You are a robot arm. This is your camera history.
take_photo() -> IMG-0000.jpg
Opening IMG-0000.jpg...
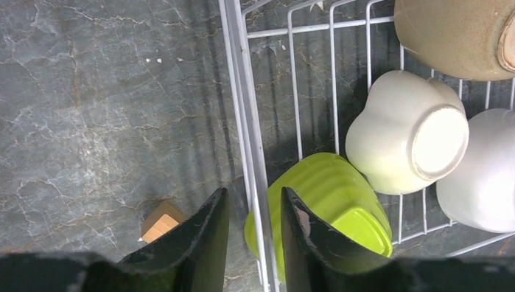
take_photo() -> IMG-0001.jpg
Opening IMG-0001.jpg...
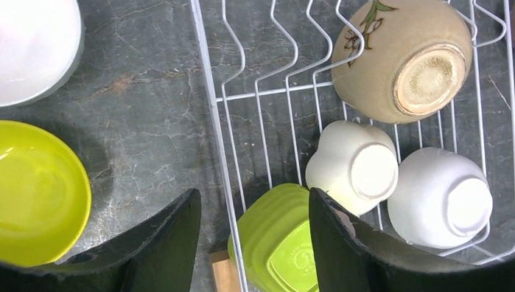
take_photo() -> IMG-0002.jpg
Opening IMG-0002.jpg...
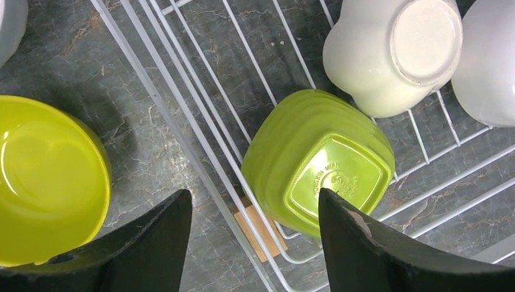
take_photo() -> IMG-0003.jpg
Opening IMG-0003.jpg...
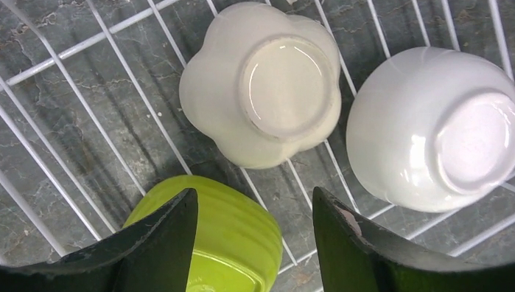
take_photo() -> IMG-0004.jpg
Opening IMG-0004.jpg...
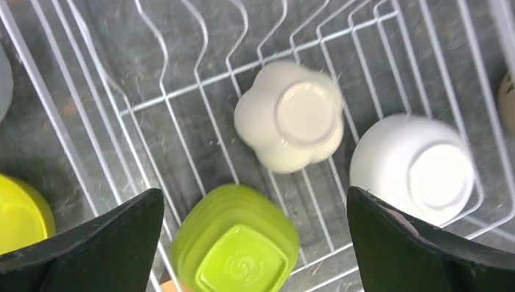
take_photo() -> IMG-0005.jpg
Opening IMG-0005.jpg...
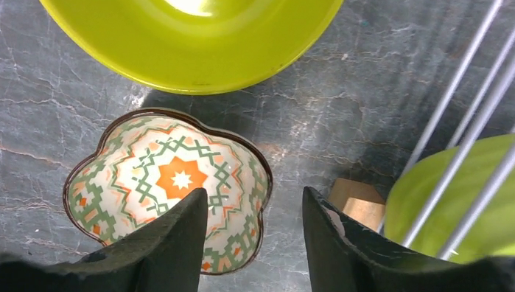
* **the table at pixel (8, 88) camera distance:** 17 cm
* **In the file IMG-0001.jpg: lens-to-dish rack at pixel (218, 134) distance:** 31 cm
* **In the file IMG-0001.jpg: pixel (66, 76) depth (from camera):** 23 cm
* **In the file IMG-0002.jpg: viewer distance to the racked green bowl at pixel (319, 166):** 19 cm
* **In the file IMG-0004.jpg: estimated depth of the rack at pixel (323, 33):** 32 cm
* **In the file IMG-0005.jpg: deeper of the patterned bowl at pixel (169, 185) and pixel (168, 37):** the patterned bowl at pixel (169, 185)
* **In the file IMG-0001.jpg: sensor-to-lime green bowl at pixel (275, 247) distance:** 26 cm
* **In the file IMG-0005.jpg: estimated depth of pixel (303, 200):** 14 cm
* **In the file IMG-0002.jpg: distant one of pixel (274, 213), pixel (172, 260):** pixel (274, 213)
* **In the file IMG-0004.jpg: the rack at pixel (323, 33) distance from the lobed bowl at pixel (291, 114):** 12 cm
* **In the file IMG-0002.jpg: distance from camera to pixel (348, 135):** 19 cm
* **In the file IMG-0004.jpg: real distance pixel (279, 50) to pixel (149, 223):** 23 cm
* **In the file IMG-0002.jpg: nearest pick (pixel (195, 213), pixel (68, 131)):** pixel (68, 131)
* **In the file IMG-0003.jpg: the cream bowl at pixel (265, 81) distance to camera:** 16 cm
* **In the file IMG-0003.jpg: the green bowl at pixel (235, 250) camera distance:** 17 cm
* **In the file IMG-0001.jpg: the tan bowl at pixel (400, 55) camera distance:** 24 cm
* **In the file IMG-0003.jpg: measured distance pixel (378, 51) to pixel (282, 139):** 12 cm
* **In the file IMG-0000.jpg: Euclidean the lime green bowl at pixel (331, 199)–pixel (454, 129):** 10 cm
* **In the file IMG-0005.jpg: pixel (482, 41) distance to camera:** 17 cm
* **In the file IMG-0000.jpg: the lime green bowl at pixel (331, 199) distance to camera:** 20 cm
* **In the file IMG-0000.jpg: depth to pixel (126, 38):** 21 cm
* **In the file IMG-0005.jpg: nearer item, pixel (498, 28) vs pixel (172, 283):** pixel (172, 283)
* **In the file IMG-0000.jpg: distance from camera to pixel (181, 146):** 23 cm
